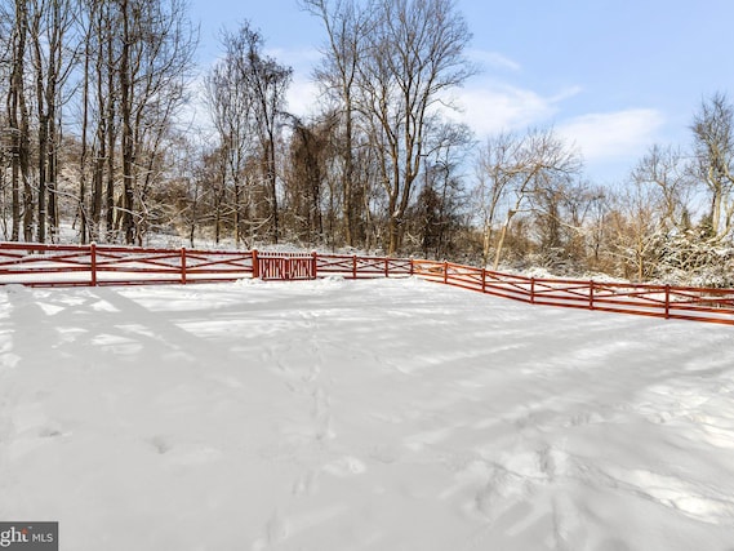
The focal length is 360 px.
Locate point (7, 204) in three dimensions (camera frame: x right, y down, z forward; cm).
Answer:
(-2101, -416, 2199)

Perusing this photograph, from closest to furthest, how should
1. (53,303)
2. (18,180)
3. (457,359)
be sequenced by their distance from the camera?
(457,359)
(53,303)
(18,180)

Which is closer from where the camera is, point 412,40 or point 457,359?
point 457,359

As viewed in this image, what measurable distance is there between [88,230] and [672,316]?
26.1 meters

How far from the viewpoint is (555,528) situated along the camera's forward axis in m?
2.42

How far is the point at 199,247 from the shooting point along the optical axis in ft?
83.3

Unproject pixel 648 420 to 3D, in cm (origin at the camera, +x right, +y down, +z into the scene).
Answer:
(324, 166, 401)

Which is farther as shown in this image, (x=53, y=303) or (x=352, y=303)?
(x=352, y=303)

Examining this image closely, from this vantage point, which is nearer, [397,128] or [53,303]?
[53,303]

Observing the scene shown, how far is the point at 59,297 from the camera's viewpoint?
26.8 feet

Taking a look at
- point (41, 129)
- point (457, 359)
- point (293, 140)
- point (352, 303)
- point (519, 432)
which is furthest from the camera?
point (293, 140)

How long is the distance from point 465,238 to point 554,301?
85.1ft

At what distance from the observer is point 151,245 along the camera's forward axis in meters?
21.5

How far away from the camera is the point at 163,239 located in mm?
26774

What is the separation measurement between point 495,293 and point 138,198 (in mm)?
18254

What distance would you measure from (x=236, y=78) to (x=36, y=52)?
12.3 metres

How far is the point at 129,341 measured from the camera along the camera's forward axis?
18.0ft

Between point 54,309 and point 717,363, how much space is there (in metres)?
12.4

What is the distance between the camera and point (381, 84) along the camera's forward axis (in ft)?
78.3

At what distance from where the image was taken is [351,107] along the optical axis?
968 inches

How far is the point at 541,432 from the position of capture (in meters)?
3.71

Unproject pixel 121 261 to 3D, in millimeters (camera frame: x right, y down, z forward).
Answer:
(-7378, -434, 11198)

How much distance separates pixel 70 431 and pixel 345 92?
82.6 feet
